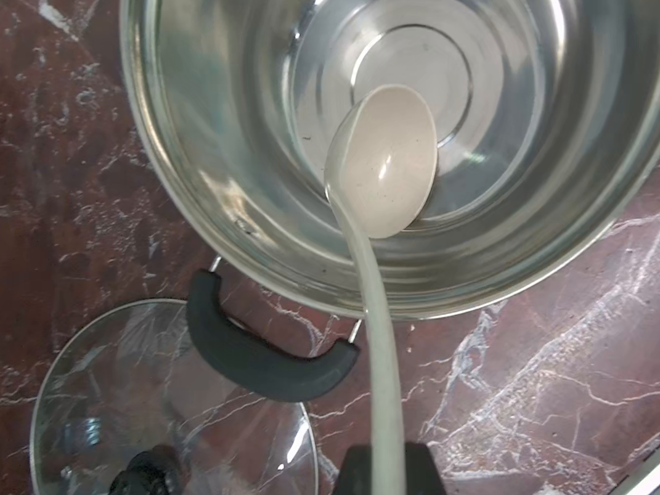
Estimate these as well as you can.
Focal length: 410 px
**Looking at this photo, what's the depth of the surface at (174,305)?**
349 mm.

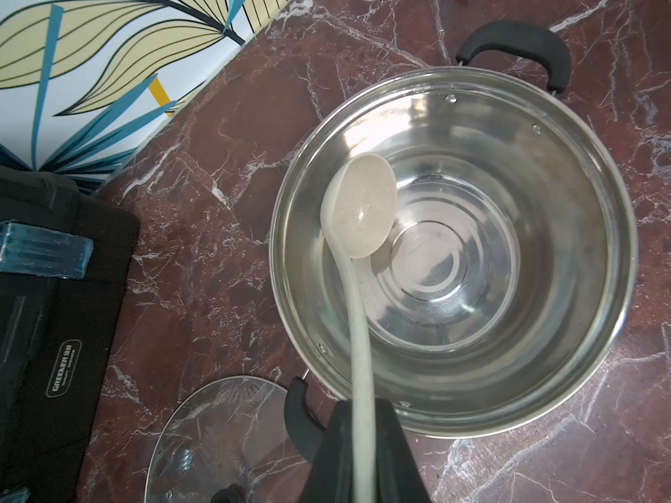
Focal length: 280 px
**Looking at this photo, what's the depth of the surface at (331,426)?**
80 mm.

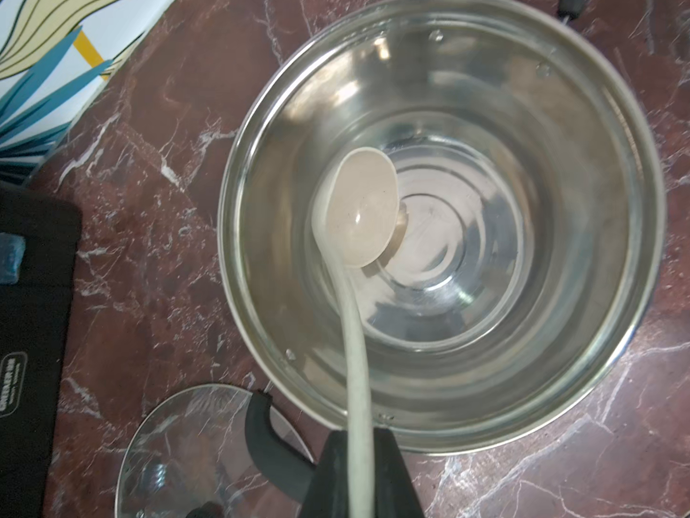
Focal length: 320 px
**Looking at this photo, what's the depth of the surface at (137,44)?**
425 mm.

